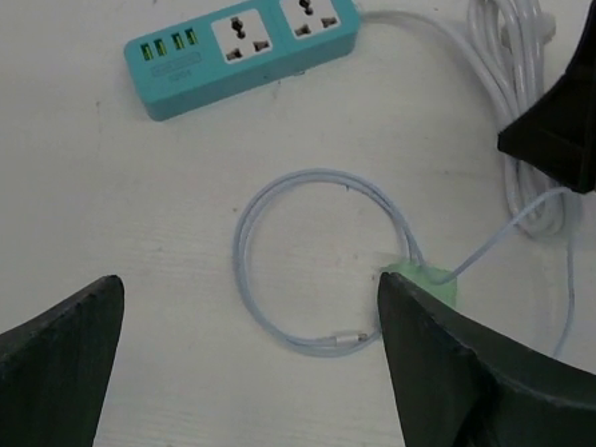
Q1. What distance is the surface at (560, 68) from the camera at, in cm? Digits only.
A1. 38.3

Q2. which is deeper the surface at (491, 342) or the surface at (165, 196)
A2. surface at (165, 196)

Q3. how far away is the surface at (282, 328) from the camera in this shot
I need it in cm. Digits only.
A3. 33.7

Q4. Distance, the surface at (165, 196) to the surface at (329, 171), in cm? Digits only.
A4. 11.3

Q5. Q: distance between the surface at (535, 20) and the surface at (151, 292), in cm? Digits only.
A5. 29.7

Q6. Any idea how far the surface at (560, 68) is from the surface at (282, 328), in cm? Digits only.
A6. 27.7

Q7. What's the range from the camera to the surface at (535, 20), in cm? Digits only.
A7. 31.9

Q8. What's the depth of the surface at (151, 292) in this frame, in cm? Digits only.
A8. 33.6

